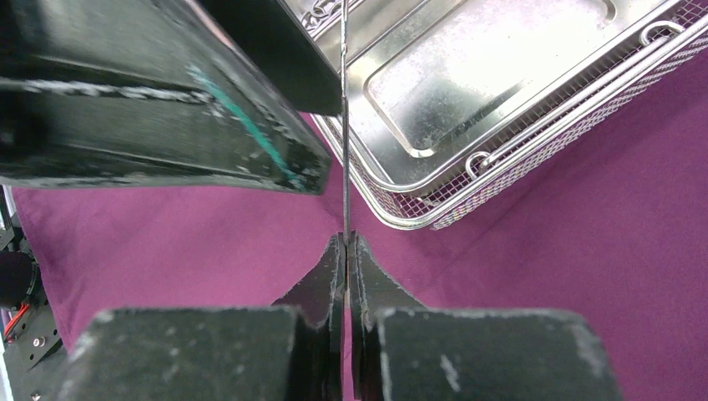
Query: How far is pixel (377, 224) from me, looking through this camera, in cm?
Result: 28.3
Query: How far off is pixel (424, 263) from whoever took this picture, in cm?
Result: 26.2
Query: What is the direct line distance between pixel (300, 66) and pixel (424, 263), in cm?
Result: 17.3
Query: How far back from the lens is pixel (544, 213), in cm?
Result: 24.0
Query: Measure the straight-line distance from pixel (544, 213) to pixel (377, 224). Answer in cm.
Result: 11.7
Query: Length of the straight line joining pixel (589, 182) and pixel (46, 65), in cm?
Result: 27.3
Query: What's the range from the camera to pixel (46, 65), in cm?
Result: 7.8
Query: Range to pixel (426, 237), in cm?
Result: 26.6
